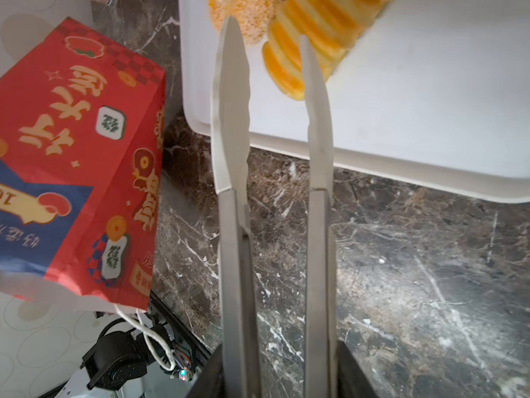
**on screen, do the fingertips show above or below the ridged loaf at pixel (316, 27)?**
Below

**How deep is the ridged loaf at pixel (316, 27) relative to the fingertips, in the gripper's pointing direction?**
Roughly 0.143 m

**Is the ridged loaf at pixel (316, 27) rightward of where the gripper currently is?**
Yes

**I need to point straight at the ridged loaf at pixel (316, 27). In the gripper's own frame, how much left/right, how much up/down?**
0.025 m right / 0.111 m up

